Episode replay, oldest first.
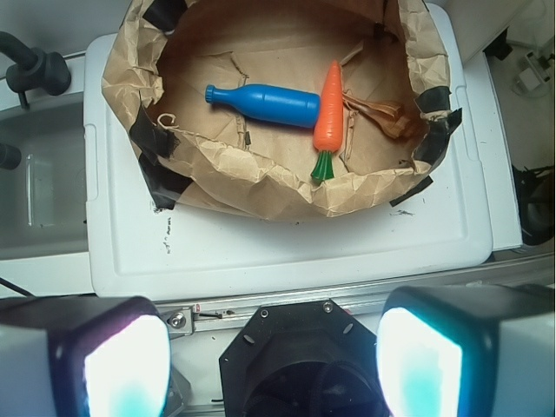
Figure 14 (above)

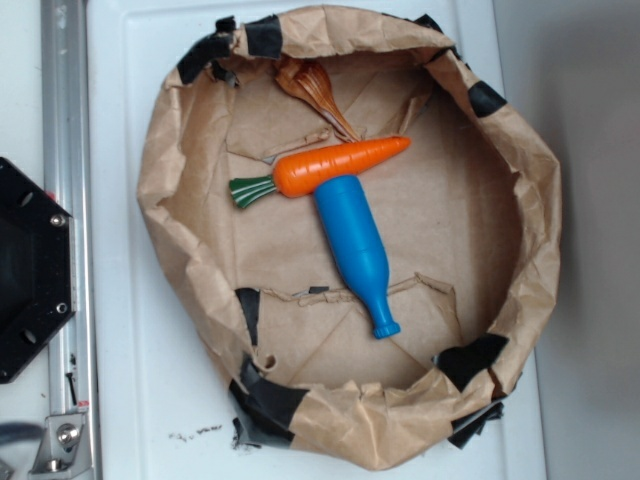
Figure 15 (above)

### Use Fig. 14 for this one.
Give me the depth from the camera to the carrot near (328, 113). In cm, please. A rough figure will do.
The depth is 33 cm.

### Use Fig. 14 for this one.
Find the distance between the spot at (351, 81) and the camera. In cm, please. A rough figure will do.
36 cm from the camera.

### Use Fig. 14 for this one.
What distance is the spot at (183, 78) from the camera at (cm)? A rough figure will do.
Maybe 36 cm.

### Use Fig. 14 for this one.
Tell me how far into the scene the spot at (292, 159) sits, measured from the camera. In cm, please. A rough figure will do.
That's 35 cm.

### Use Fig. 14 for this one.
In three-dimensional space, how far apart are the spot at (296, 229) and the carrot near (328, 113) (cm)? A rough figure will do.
roughly 15 cm

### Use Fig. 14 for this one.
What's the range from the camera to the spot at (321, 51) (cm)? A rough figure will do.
36 cm from the camera.

